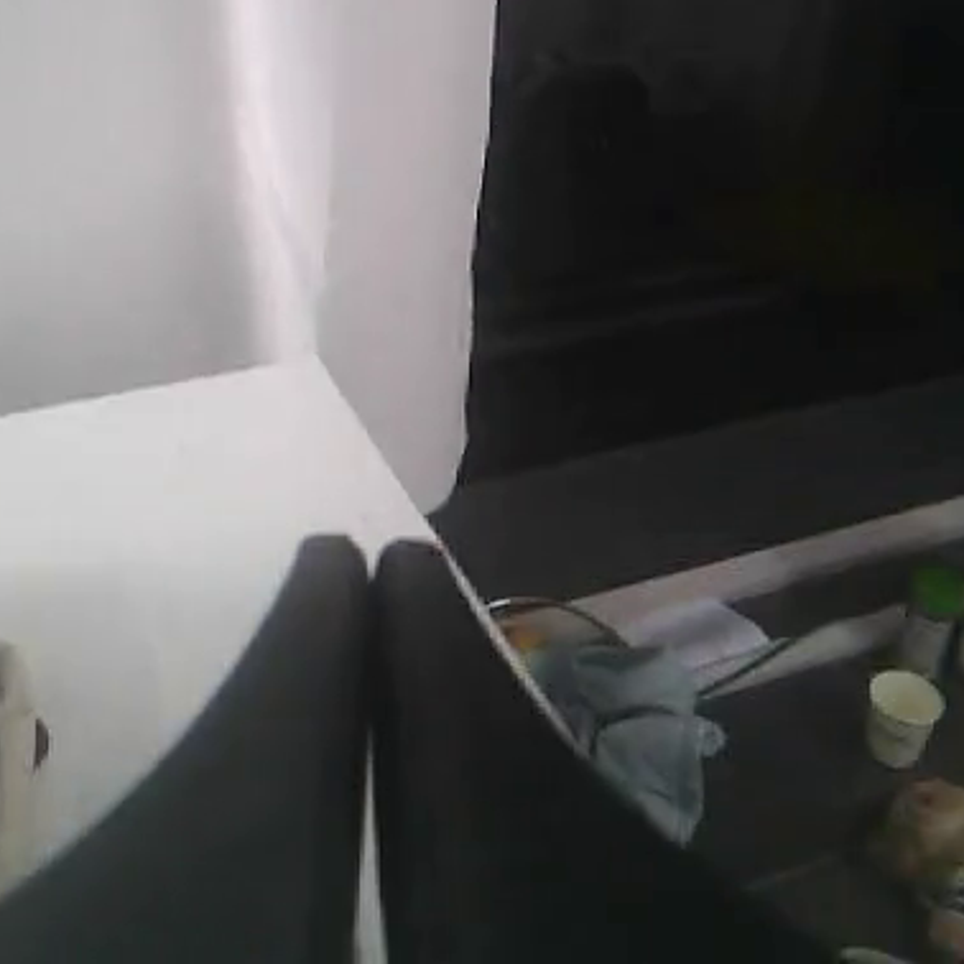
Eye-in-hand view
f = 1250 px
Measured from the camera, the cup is 4 feet away.
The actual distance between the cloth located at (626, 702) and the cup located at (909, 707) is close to 1 foot.
